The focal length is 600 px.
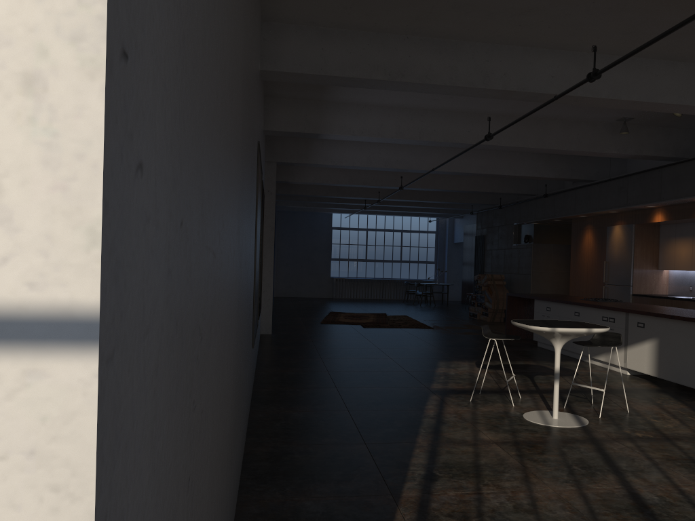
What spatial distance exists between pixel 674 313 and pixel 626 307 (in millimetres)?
904

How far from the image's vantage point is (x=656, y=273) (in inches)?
476

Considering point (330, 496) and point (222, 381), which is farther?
point (330, 496)

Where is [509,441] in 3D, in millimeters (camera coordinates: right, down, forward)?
(1162, 1434, 5118)

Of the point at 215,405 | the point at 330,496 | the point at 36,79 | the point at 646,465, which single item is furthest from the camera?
the point at 646,465

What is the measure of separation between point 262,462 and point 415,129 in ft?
21.2

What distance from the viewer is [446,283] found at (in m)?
25.8

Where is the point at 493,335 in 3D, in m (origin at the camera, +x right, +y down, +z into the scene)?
(1.38, 0.71, 6.89)

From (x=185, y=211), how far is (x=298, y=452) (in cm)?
383

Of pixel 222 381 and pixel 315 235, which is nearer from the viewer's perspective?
pixel 222 381

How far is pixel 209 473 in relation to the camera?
1807mm

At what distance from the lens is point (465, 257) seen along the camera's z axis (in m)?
24.1

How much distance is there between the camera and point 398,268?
26.0 metres

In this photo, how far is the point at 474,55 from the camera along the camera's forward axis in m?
6.64

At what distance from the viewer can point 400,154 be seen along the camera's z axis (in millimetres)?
12425

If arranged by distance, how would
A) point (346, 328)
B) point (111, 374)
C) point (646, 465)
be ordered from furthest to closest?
point (346, 328), point (646, 465), point (111, 374)

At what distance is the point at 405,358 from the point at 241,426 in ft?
18.6

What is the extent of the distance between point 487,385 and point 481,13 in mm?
4298

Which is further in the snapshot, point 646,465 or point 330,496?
point 646,465

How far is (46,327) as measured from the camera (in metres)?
0.58

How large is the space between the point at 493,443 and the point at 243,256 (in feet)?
8.99

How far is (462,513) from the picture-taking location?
3610 mm

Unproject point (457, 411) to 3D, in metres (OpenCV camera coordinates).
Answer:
(0.87, 1.41, 6.14)
